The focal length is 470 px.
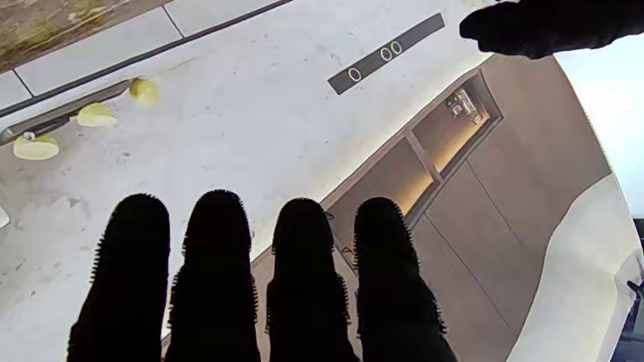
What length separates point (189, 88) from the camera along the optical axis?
2.267 ft

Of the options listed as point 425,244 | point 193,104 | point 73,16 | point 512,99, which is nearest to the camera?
point 73,16

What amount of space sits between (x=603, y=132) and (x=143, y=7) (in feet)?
3.84

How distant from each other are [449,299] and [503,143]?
0.39 metres

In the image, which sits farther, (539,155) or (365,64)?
(539,155)

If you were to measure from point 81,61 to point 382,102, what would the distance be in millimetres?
518

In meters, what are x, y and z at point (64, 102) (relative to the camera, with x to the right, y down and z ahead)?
(-0.328, -0.100, 0.586)

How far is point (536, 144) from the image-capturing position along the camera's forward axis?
1095mm

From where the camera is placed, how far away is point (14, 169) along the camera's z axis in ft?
1.79

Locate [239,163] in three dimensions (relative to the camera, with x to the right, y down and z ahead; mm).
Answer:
(-125, -27, 702)

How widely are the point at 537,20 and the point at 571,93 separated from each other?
1.13 meters

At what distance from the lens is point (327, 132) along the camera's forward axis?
2.634 feet

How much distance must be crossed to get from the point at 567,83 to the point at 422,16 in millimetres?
509

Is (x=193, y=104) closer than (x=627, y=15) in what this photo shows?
No

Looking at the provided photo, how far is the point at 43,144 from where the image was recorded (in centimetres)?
56.4

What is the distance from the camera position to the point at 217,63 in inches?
28.64

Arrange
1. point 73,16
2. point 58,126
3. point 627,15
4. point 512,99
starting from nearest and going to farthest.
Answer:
point 627,15, point 73,16, point 58,126, point 512,99

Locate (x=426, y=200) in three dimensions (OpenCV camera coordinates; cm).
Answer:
(19.8, 3.5, 88.1)

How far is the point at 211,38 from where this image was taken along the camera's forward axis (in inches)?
28.89

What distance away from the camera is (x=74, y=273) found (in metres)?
0.55

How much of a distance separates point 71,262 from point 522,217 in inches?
34.03

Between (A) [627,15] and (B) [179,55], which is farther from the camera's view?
(B) [179,55]

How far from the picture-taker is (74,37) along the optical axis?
1.595 feet
